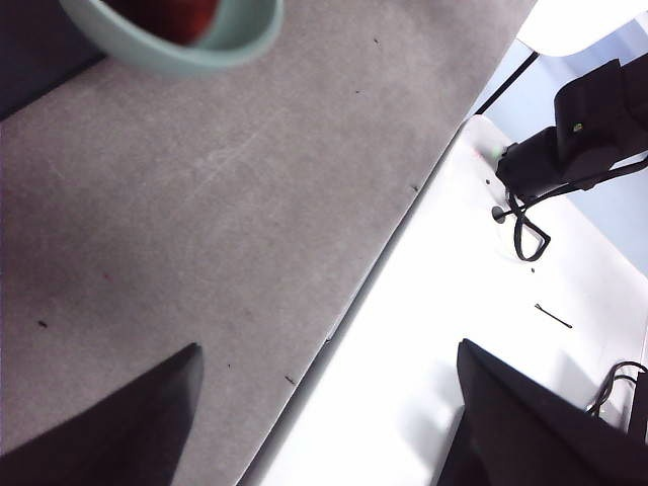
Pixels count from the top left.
How far in front of the end effector tip, along its axis, is the teal bowl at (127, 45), in inches? 5.8 in.
Identify whether the teal bowl is left or right of the gripper in the image. For the teal bowl, it's left.
